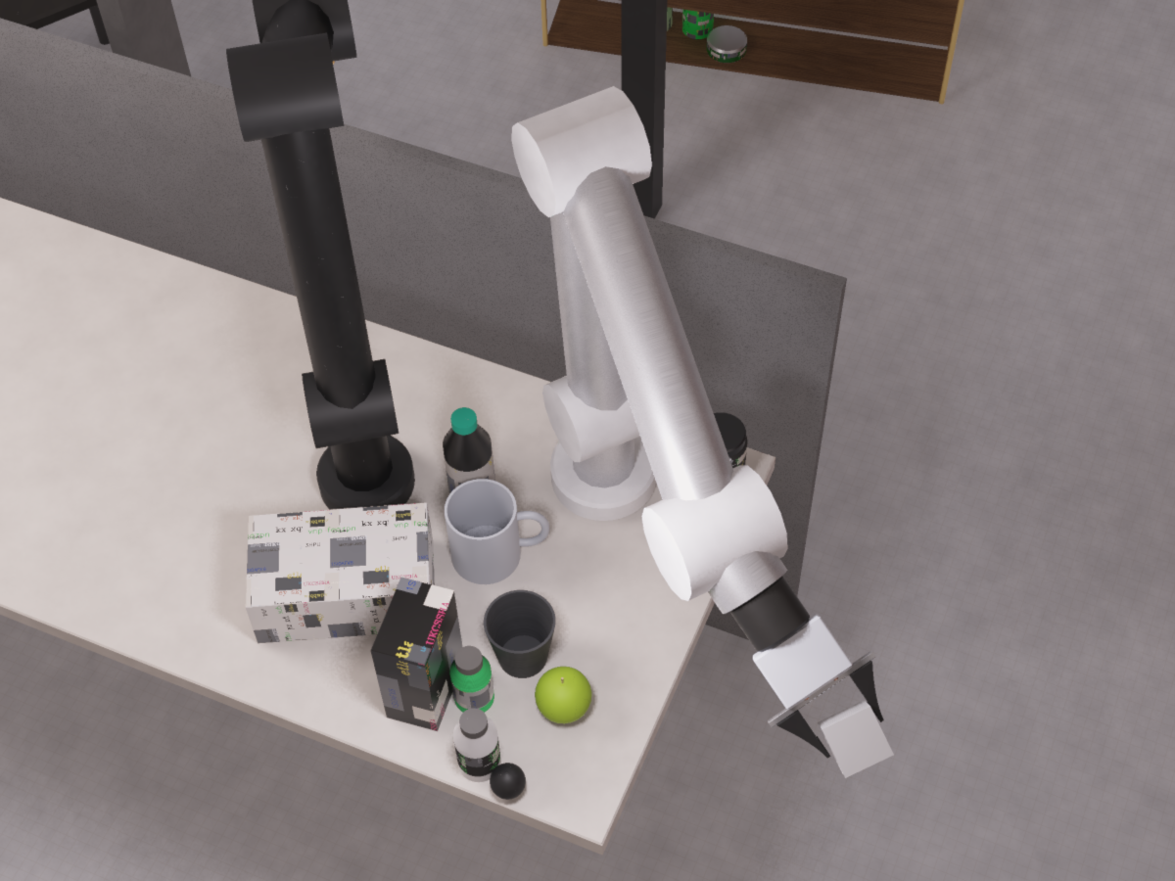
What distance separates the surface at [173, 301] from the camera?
7.9 ft
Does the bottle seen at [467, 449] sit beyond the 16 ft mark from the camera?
No
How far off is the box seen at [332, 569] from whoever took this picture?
6.8 ft
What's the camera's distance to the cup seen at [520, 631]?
6.9 ft
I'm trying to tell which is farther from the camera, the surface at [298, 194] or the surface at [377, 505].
The surface at [377, 505]
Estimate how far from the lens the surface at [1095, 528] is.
10.4 ft
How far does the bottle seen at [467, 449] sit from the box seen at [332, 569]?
0.7 ft
